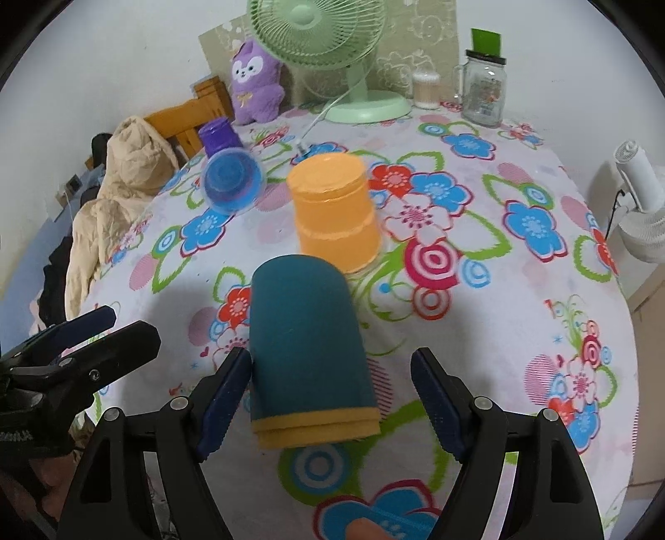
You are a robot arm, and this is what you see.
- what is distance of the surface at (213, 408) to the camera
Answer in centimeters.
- Roughly 7.1 centimeters.
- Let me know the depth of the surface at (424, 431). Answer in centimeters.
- Its depth is about 13.0 centimeters.
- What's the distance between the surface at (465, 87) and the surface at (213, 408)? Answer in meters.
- Roughly 0.518 meters.
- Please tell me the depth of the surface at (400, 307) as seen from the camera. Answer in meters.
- Around 0.180 meters.
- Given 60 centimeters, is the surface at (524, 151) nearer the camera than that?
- Yep.
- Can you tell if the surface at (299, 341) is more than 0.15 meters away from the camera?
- Nope.
